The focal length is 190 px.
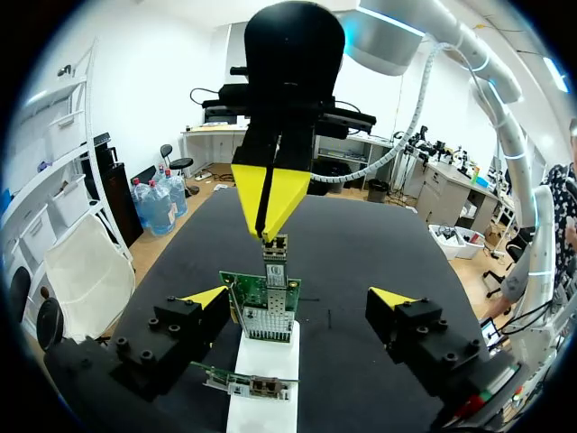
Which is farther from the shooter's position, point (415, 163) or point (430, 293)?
point (415, 163)

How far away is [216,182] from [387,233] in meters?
2.488

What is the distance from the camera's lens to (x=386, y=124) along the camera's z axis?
7.820 ft

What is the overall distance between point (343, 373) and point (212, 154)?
3513 millimetres

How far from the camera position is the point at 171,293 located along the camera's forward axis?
0.257 metres

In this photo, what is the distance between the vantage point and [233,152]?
9.613 feet

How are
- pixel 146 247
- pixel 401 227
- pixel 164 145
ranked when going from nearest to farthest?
pixel 401 227 < pixel 146 247 < pixel 164 145

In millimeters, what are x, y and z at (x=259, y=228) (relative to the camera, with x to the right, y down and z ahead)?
(-20, 4, 101)

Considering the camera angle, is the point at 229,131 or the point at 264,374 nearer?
the point at 264,374

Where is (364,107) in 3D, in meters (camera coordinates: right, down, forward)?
(0.998, -1.670, 2.324)

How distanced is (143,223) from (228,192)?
1.536m

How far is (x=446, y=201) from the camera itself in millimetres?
1421

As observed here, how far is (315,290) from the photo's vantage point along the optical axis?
306mm

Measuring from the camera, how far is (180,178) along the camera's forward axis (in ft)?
5.275

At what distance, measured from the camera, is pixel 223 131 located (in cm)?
213.2

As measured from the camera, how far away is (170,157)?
81.17 inches

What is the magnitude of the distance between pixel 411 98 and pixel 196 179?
3506mm
